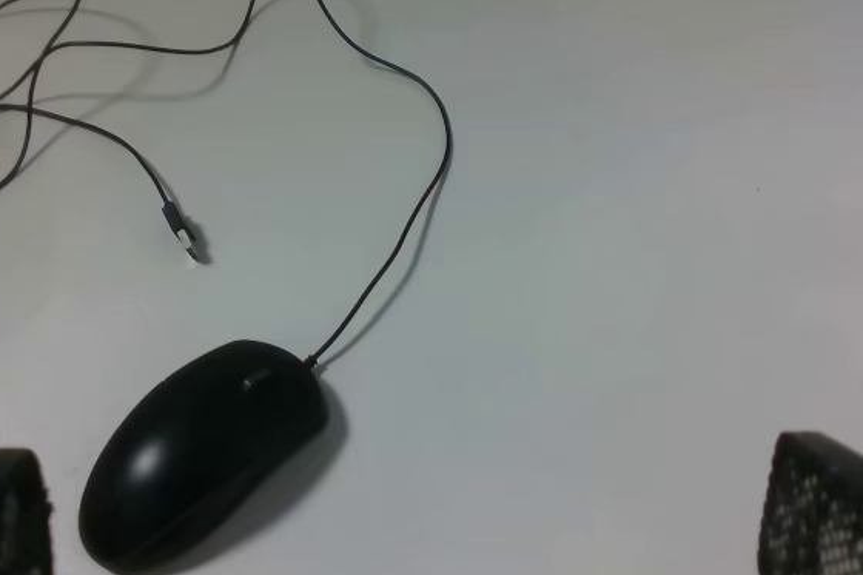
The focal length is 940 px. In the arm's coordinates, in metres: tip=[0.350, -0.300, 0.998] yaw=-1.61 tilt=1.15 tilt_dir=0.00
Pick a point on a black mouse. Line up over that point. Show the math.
Black mouse: at (208, 453)
Spot straight below the gripper: below the image
Error right in the image ≈ -0.074 m
Error up in the image ≈ 0.139 m
Image right, in the arm's axes = (cos(yaw), sin(yaw)) = (cos(-1.61), sin(-1.61)) = (-0.039, -0.999)
Image up, in the arm's axes = (-sin(yaw), cos(yaw)) = (0.999, -0.039)
Move = error right × image right + error up × image up = -0.074 × (-0.039, -0.999) + 0.139 × (0.999, -0.039) = (0.142, 0.069) m
New position = tip + move = (0.350, -0.300) + (0.142, 0.069) = (0.492, -0.231) m
Length of the move = √(0.142² + 0.069²) = 0.158 m
Lined up to begin with (within 0.02 m)? 0.158 ≥ 0.02, so no
